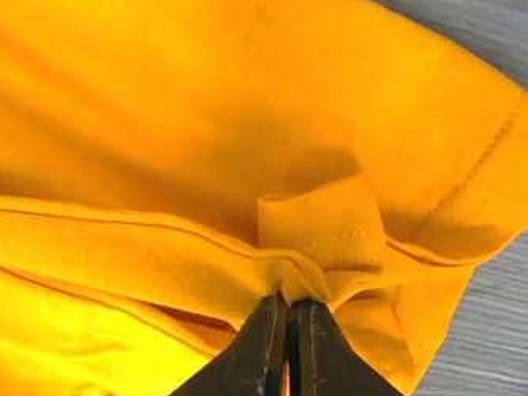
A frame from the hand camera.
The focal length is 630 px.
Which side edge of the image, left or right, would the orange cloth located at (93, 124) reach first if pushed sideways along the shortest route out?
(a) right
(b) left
(b) left
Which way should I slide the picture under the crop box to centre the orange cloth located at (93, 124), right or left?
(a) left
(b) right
(b) right
